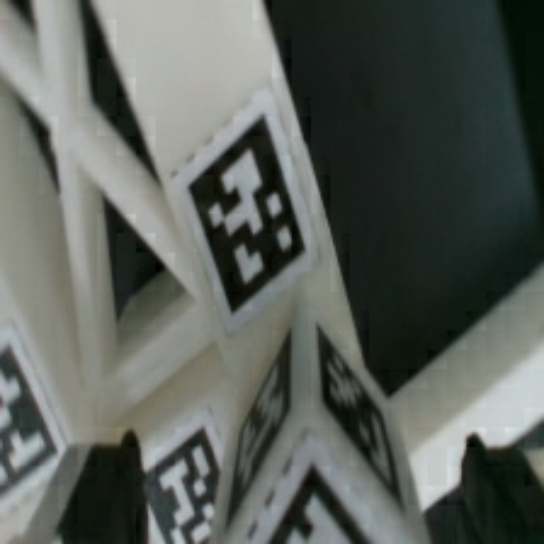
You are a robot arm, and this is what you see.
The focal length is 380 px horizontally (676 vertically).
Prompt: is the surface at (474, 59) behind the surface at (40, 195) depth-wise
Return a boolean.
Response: true

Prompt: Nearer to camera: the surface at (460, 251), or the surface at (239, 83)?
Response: surface at (239, 83)

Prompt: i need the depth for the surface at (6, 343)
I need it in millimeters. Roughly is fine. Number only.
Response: 92

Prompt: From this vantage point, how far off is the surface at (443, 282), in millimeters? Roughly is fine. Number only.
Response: 197

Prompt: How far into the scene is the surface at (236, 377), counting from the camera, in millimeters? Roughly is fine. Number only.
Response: 95

